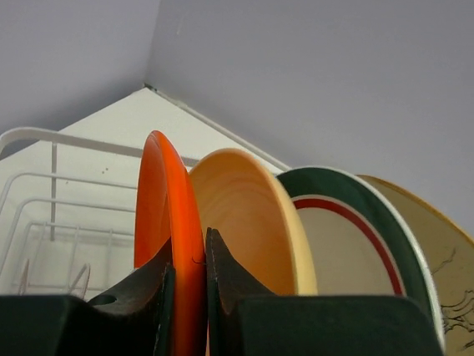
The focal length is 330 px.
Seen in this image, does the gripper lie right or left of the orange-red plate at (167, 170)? Right.
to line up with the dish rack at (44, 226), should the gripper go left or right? Left.
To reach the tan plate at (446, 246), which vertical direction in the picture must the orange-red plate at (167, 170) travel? Down.
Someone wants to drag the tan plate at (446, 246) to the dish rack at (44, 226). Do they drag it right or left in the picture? Left.
